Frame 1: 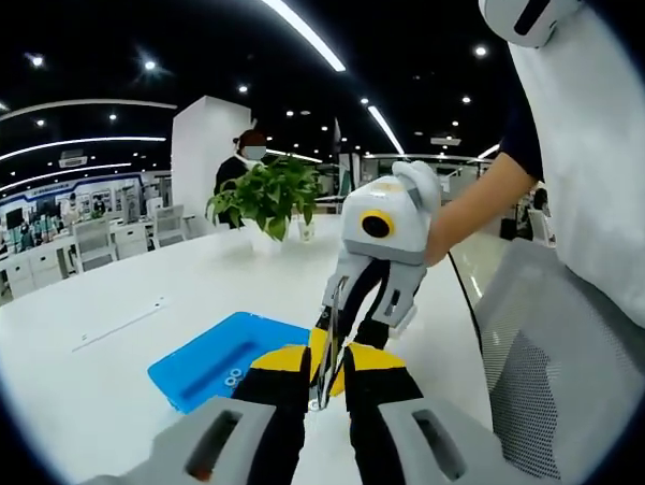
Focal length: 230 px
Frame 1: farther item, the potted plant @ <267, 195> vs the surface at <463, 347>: the potted plant @ <267, 195>
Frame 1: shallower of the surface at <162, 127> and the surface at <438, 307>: the surface at <438, 307>
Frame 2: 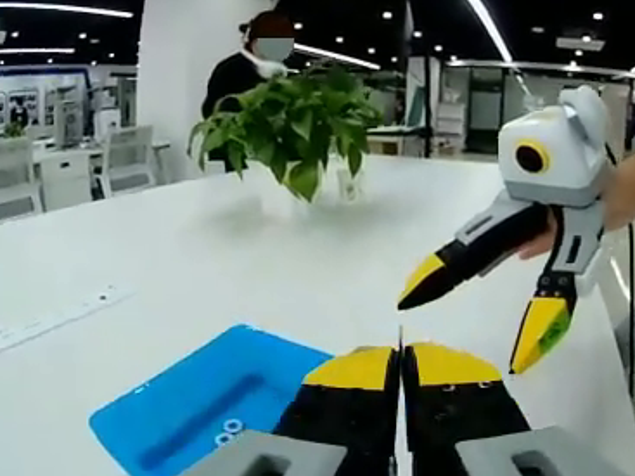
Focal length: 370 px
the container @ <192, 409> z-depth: 25.7 centimetres
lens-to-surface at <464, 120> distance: 478.0 centimetres
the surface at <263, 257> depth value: 59.2 centimetres
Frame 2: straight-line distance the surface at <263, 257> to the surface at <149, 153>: 256.1 centimetres
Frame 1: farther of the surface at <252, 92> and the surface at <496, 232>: the surface at <496, 232>
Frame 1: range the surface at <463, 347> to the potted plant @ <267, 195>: 62.1 centimetres
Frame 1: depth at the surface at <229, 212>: 71.5 centimetres
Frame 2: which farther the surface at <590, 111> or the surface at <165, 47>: the surface at <165, 47>
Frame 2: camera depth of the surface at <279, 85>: 73.1 centimetres
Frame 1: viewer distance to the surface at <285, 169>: 75.3 centimetres
